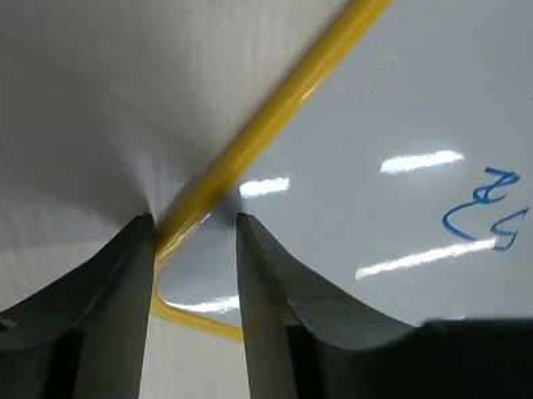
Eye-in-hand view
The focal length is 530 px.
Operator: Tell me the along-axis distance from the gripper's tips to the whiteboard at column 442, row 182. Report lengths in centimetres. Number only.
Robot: 2.3
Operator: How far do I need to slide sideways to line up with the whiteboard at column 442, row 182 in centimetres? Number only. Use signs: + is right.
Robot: +8.2
